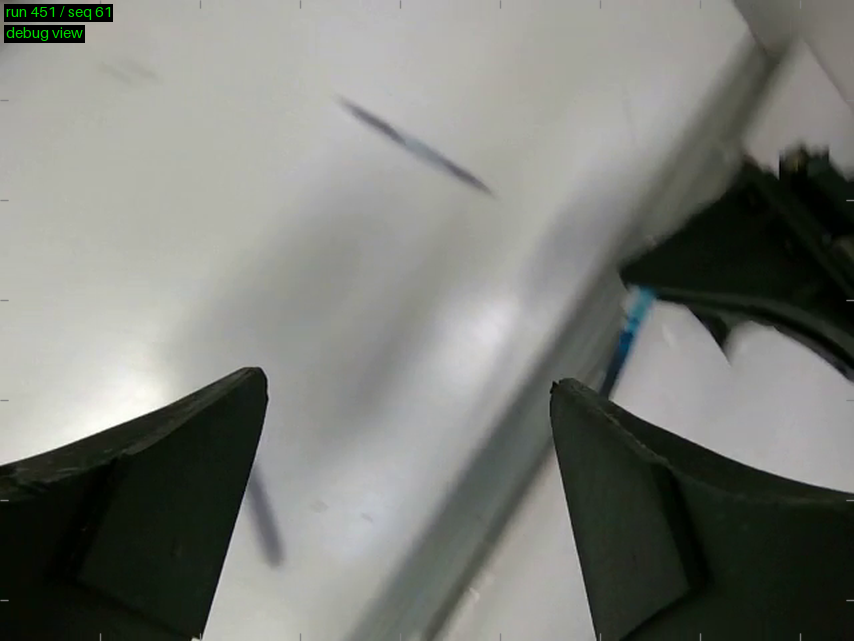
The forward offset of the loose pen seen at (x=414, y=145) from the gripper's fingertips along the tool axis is 320 mm.
